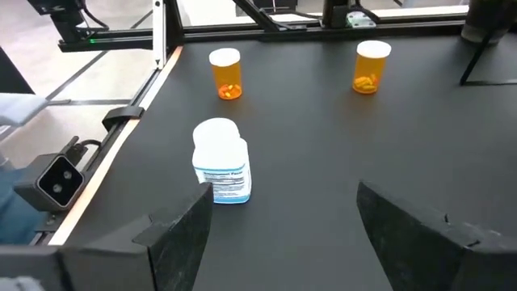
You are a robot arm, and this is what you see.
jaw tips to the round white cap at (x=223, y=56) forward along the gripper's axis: 313 mm
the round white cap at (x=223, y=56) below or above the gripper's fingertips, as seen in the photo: Above
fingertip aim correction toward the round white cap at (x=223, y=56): Left by 65 mm, up by 44 mm
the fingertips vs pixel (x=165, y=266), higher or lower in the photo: Higher
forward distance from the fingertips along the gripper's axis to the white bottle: 117 mm
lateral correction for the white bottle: Left
